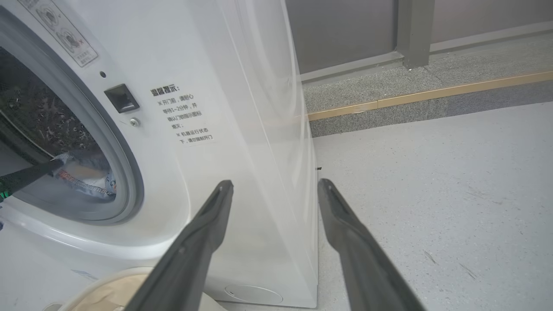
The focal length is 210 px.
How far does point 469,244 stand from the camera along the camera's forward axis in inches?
16.74

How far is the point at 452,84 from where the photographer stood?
2.363ft

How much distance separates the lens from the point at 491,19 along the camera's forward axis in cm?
79.7

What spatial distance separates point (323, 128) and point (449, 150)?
423 millimetres

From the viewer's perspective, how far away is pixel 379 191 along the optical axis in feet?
1.965

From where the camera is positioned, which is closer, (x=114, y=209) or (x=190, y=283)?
(x=190, y=283)

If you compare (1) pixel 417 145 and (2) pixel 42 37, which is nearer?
(2) pixel 42 37

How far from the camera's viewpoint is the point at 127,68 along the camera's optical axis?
0.149 m

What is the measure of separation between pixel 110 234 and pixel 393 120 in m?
0.905

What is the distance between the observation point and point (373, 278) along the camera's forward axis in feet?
0.198

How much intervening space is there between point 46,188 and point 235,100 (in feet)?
1.293

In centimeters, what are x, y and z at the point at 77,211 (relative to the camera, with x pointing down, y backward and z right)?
(9.2, -33.1, -31.8)

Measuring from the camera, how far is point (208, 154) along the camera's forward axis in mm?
187

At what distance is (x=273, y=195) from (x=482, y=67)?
994mm

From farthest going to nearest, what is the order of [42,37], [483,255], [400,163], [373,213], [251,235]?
[400,163] → [373,213] → [483,255] → [251,235] → [42,37]

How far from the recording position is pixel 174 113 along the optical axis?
0.543 ft

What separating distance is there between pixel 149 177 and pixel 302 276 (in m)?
0.252

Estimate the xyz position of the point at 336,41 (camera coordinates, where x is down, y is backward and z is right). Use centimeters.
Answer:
(-51.3, -95.8, 28.1)

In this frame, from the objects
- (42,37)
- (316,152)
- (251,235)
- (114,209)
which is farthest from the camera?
(316,152)

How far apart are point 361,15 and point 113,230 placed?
109.7 centimetres

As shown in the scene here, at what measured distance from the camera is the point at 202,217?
82 mm

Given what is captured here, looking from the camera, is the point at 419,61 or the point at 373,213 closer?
the point at 373,213

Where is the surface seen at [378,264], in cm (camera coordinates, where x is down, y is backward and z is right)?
(3.3, -6.2, 3.1)
